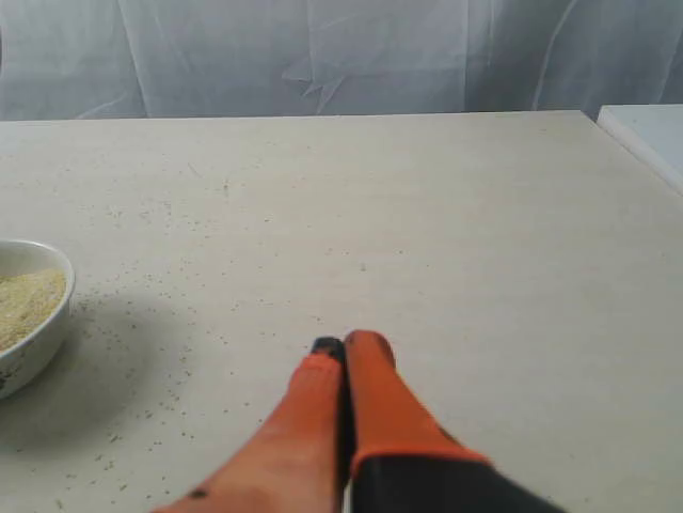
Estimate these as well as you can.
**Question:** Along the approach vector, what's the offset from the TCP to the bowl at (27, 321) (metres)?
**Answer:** 0.182 metres forward.

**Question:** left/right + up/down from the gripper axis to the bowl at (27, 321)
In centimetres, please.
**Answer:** It's 18.8 centimetres left and 8.7 centimetres down in the gripper's frame.

